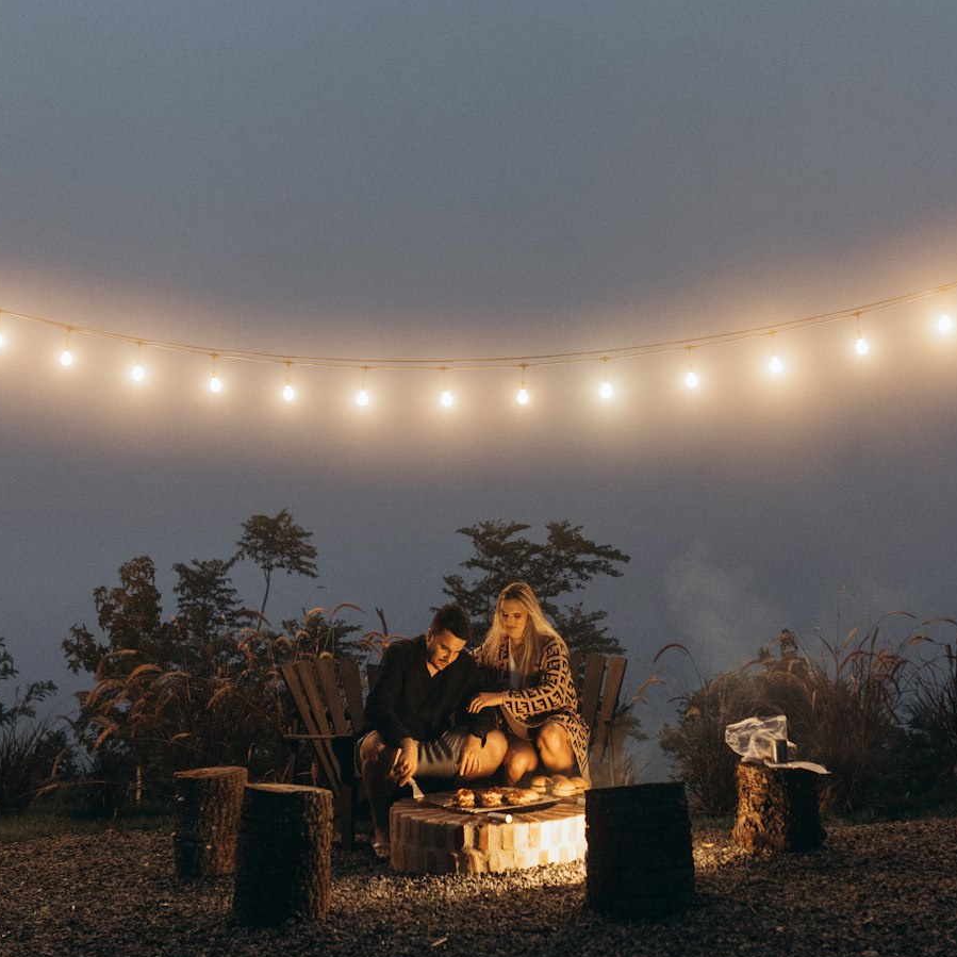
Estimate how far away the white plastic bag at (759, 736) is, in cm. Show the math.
Opposite edges: (727, 745), (794, 745)
Physical span ≈ 27.4 cm
Apparent span = 794 - 727 = 67 px
Focal length ≈ 1060 px
Depth = focal length × physical span / apparent span = 1060 × 27.4 / 67 = 433.5 cm
